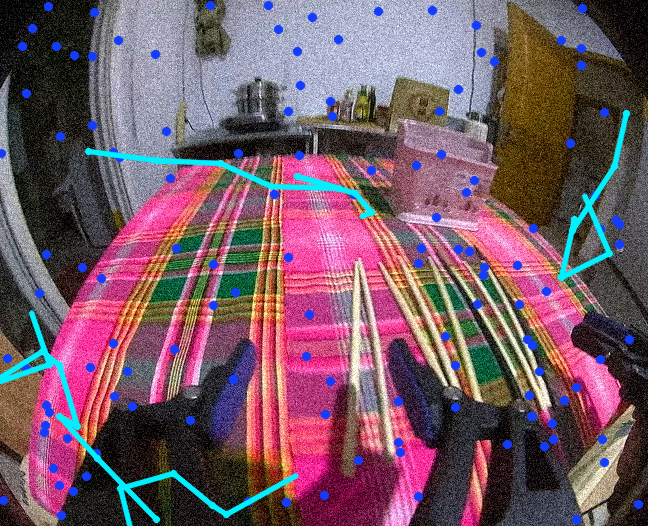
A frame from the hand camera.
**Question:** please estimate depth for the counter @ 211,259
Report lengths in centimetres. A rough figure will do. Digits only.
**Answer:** 25

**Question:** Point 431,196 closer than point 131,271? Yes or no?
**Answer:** no

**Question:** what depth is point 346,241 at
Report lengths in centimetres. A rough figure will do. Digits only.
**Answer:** 28

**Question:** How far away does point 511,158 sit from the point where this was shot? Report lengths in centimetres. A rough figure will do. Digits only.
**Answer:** 112

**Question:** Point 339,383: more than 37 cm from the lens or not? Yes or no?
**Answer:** no

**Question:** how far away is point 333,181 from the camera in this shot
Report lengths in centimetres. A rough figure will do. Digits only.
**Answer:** 45

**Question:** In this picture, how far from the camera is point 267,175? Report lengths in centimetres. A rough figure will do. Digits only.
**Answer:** 47

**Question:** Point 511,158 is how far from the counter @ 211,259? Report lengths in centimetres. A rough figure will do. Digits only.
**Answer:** 179

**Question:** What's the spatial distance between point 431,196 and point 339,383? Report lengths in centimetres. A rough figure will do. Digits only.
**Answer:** 28

